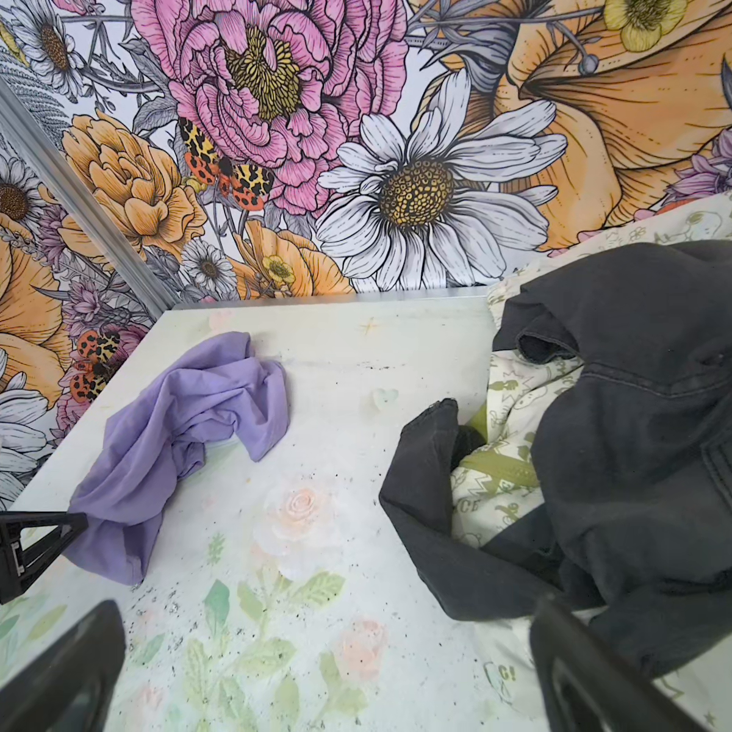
(1) Measured only along the gripper's pointing direction, how far away from the fingertips is the dark grey garment near (703, 443)?
Solution: 13.9 cm
(2) How far should the hand move laterally to line up with the dark grey garment near (703, 443)?
Solution: 22.7 cm right
